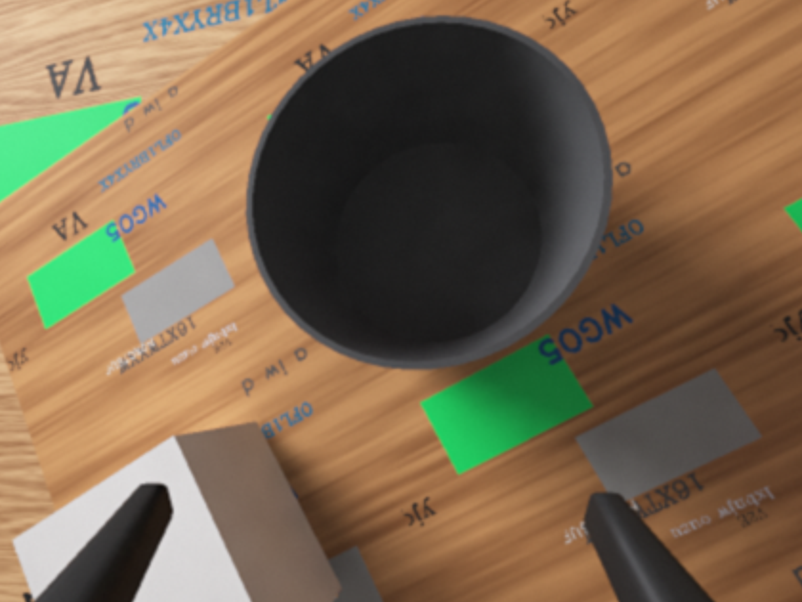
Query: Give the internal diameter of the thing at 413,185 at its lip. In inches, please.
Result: 4.2
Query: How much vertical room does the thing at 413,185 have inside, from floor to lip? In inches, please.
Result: 2.4
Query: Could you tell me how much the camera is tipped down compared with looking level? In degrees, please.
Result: 77
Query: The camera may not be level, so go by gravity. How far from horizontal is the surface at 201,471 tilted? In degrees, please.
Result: 89
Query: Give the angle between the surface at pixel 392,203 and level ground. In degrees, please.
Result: 0
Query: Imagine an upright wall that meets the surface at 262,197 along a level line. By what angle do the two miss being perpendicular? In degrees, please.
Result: 86
